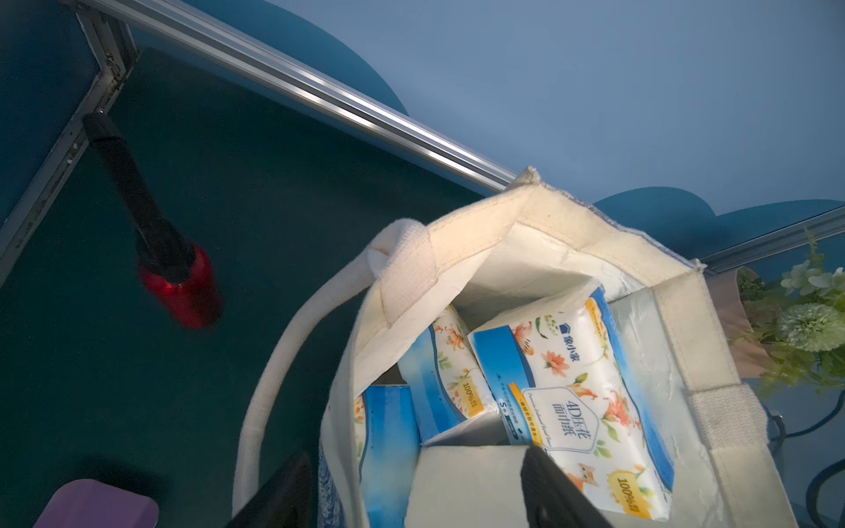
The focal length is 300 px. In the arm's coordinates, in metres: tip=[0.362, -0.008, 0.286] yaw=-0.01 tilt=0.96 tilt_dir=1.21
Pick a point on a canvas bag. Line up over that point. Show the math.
Canvas bag: pixel (540, 215)
Going straight down, the gripper lands at: (307, 429)
Gap right in the image ≈ 0.082 m
Gap up in the image ≈ 0.112 m
Image right, in the arm's axes = (cos(yaw), sin(yaw)) = (cos(-0.01), sin(-0.01)) = (1.000, -0.010)
Image up, in the arm's axes = (-sin(yaw), cos(yaw)) = (0.010, 1.000)
Move = gap right × image right + gap up × image up = 0.082 × (1.000, -0.010) + 0.112 × (0.010, 1.000) = (0.083, 0.111) m
Goal = tip + move = (0.362, -0.008) + (0.083, 0.111) = (0.445, 0.103) m
Distance to move = √(0.083² + 0.111²) = 0.139 m
Lined up before moving (within 0.02 m)? 0.139 ≥ 0.02, so no
